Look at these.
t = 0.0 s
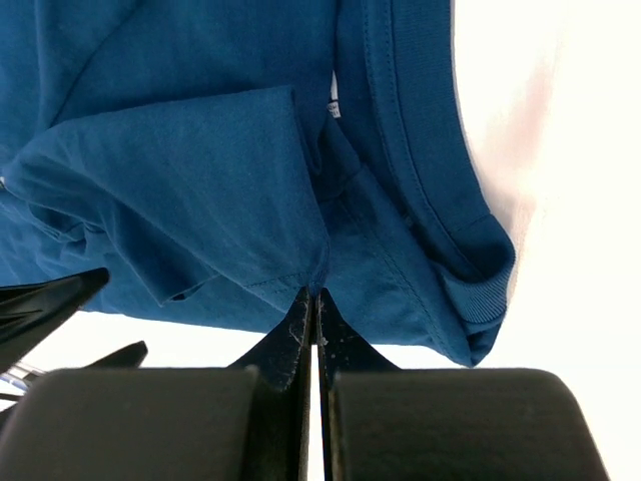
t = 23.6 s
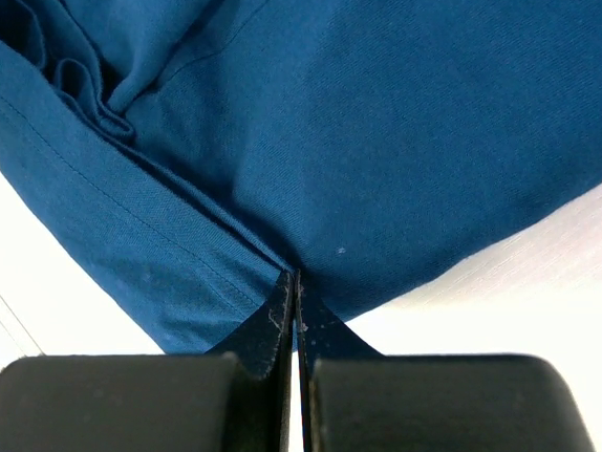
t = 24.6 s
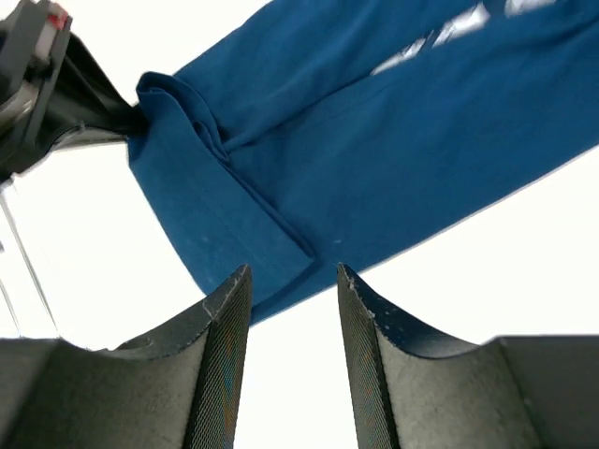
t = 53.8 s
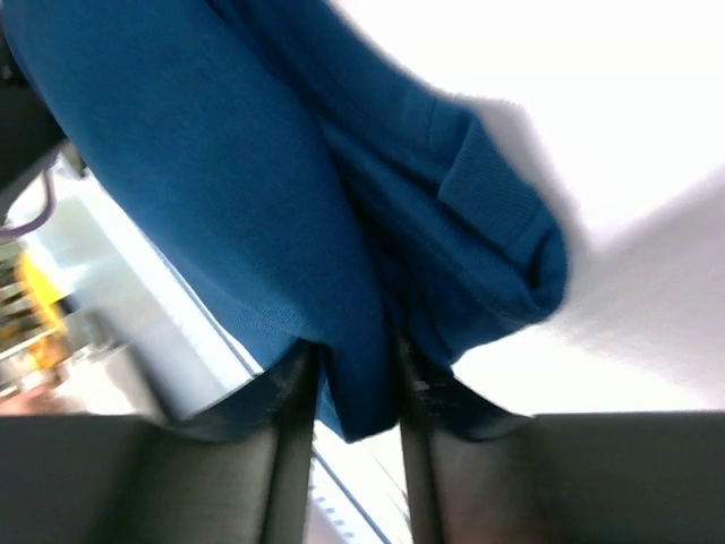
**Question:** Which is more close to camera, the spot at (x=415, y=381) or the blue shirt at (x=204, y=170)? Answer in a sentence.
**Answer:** That would be the spot at (x=415, y=381).

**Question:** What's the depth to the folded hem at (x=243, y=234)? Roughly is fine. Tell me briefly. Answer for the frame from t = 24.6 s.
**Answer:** Around 23 cm.

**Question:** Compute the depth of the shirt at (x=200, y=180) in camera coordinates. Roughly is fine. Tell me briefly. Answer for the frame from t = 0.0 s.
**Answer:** 15 cm or so.

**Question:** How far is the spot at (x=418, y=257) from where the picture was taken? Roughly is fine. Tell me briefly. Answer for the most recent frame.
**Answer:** Close to 14 cm.

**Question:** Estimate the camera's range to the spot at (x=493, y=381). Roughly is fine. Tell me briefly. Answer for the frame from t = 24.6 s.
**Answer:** Roughly 4 cm.

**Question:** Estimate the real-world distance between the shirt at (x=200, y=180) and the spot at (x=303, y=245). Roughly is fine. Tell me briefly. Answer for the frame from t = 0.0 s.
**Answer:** About 5 cm.

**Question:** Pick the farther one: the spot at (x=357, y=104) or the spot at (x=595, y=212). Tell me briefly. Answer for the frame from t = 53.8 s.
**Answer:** The spot at (x=357, y=104), by depth.

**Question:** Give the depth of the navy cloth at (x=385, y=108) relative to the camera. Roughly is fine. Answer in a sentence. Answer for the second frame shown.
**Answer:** Its depth is about 12 cm.

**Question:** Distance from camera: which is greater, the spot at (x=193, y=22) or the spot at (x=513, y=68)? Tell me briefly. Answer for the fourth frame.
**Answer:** the spot at (x=193, y=22)

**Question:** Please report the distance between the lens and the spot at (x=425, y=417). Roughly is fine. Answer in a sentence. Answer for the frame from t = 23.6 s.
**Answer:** I'd estimate 3 cm.

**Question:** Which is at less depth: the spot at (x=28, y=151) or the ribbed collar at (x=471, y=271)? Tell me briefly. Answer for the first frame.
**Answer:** The ribbed collar at (x=471, y=271), it seems.

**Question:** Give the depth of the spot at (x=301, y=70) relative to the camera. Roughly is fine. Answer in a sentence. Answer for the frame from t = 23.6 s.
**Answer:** That's 13 cm.

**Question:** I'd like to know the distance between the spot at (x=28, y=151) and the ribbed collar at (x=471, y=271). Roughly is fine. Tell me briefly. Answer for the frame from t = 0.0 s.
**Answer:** Looks like 19 cm.

